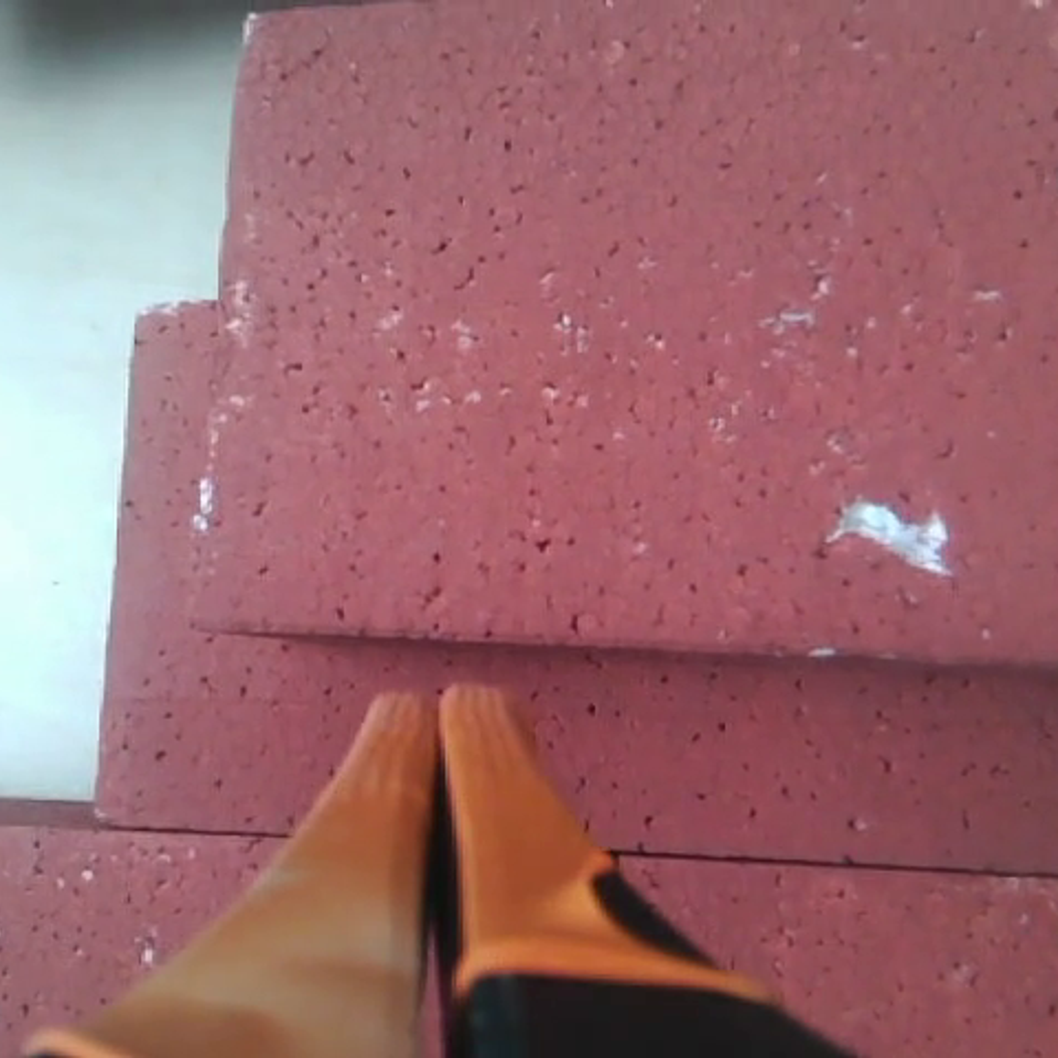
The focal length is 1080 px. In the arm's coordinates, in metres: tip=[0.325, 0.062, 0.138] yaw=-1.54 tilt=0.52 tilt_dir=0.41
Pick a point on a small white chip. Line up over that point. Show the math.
Small white chip: at (889, 530)
Where the gripper would land: (539, 701)
Gap right in the picture ≈ 0.059 m
Gap up in the picture ≈ 0.032 m
Picture right, in the arm's axes = (cos(yaw), sin(yaw)) = (cos(-1.54), sin(-1.54)) = (0.031, -1.000)
Picture up, in the arm's axes = (-sin(yaw), cos(yaw)) = (1.000, 0.031)
Move = gap right * picture right + gap up * picture up = 0.059 * (0.031, -1.000) + 0.032 * (1.000, 0.031) = (0.034, -0.058) m
Goal = tip + move = (0.325, 0.062) + (0.034, -0.058) = (0.359, 0.004) m
Distance to move = sqrt(0.034^2 + (-0.058)^2) = 0.067 m
Lined up before the move (within 0.02 m)? 0.067 >= 0.02, so no
